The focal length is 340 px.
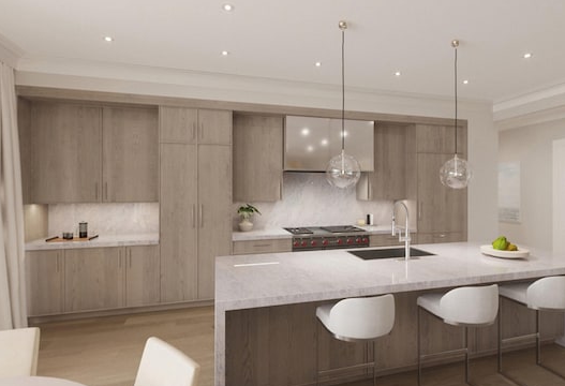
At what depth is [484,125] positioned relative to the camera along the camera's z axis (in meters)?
4.95

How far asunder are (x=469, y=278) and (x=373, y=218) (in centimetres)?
293

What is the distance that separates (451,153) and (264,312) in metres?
3.90

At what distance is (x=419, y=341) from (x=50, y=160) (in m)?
4.11

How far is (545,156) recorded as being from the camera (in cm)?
562

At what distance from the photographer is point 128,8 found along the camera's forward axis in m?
2.52

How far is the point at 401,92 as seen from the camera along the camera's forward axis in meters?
4.47

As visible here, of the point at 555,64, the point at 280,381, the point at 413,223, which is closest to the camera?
the point at 280,381

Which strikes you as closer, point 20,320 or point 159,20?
point 159,20

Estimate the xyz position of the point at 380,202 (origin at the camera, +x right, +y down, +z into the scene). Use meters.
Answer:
(1.51, 0.14, 5.14)

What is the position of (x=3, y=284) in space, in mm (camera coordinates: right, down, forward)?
(-2405, 794, 3124)

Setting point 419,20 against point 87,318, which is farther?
point 87,318

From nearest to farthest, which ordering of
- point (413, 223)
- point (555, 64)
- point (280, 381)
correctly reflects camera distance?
point (280, 381), point (555, 64), point (413, 223)

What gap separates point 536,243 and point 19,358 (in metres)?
7.11

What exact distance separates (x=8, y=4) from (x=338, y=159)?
2.66 metres

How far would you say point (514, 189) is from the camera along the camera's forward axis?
20.7ft

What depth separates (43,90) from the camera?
368 centimetres

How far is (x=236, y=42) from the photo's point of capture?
3046mm

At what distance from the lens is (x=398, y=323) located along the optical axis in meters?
2.50

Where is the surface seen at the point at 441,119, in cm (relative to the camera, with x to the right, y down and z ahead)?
(230, -106, 476)

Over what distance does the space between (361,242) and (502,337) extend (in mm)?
1933

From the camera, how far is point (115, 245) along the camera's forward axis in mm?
3855

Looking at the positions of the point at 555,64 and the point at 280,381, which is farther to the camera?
the point at 555,64
